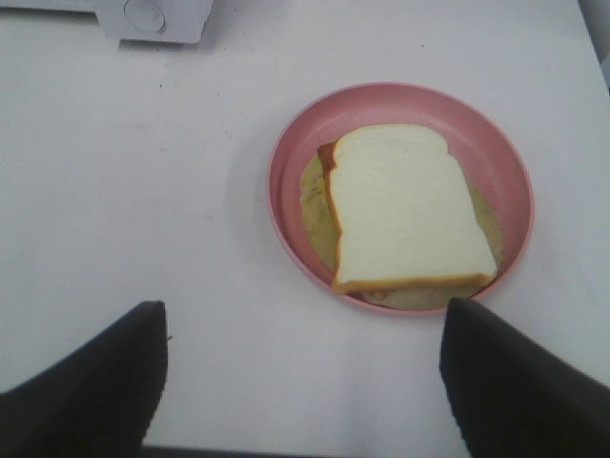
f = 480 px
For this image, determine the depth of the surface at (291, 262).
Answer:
369 mm
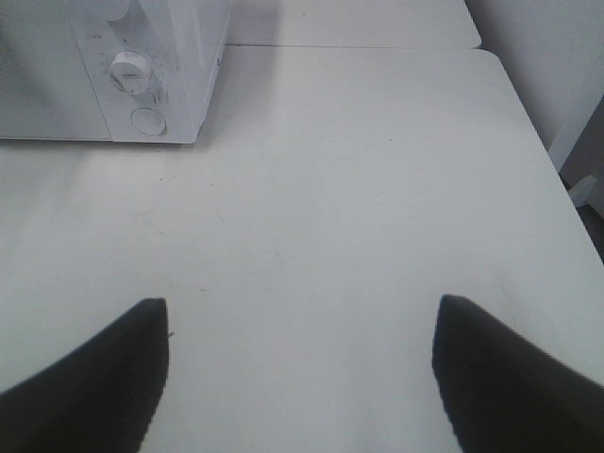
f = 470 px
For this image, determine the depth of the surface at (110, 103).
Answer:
488 mm
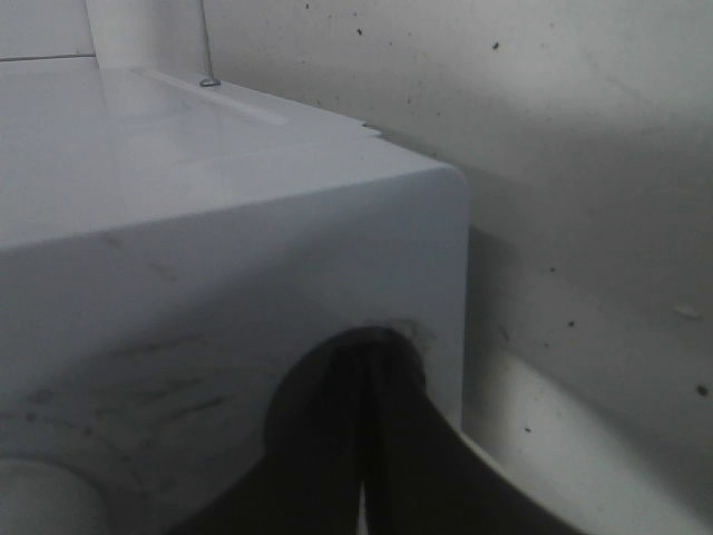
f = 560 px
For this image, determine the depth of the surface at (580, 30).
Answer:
97 mm
